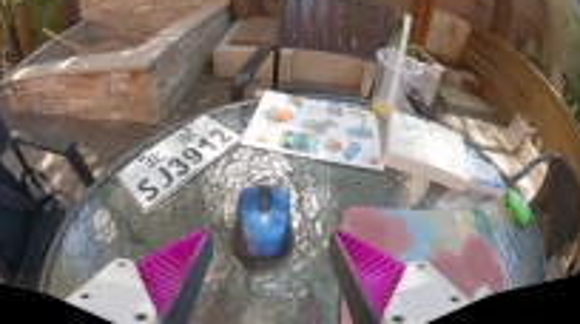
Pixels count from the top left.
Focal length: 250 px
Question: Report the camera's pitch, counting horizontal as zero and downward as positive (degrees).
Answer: 46

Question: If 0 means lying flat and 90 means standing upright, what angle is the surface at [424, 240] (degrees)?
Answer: 1

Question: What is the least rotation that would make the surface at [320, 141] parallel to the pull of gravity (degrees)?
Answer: 88

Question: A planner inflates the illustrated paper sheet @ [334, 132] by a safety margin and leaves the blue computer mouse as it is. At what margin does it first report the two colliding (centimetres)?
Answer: 8.6

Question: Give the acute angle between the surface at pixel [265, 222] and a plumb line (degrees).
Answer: 89

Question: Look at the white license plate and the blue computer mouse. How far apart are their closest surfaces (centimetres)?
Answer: 7.9

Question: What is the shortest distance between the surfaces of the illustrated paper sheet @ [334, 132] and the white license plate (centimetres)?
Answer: 0.9

